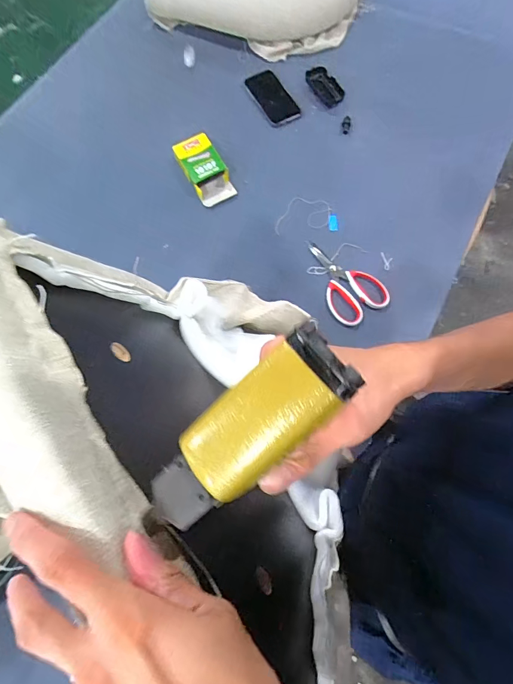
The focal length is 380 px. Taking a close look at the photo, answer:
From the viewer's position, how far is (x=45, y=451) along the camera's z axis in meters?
0.201

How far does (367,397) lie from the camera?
23.2 centimetres

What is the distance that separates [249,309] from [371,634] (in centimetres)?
42.3

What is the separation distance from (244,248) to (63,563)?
2.192ft

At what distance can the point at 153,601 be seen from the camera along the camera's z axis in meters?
0.178

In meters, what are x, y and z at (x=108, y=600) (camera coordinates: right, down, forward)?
(-0.067, 0.118, 0.172)

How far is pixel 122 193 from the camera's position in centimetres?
80.8

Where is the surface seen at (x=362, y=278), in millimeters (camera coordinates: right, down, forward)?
(200, -120, 710)

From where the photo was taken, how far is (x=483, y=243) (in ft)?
5.252

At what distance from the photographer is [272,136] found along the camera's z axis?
868mm

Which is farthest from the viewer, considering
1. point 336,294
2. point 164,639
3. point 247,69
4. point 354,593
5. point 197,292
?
point 247,69

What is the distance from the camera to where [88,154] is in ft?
2.810

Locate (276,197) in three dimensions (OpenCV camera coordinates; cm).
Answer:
(4.2, -30.6, 79.6)

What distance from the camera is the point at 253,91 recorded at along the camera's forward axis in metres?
0.899

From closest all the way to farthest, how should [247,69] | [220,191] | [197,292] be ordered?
[197,292] → [220,191] → [247,69]

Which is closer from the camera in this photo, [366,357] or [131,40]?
[366,357]

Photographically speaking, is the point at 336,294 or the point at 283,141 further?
the point at 283,141

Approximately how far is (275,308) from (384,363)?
36.6 cm

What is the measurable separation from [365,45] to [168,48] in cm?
48.8

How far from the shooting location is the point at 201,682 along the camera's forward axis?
16.1cm

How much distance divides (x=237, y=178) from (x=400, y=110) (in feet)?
1.620

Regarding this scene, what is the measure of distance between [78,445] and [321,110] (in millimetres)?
892
